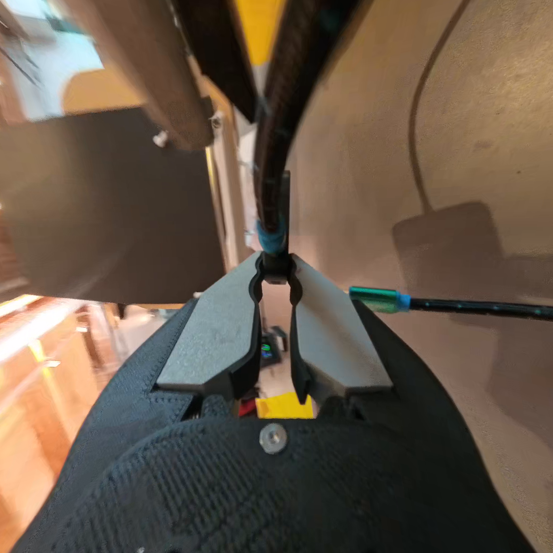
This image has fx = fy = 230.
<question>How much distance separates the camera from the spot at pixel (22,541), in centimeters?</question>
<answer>The spot at pixel (22,541) sits about 4.0 centimeters away.</answer>
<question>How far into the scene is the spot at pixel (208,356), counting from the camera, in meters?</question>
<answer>About 0.072 meters from the camera.</answer>
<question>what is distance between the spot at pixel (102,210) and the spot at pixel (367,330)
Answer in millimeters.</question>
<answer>Estimated: 431 millimeters.</answer>
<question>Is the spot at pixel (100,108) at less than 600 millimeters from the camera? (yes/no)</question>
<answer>yes</answer>
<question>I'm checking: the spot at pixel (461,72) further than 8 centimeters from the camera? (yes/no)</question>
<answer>yes</answer>
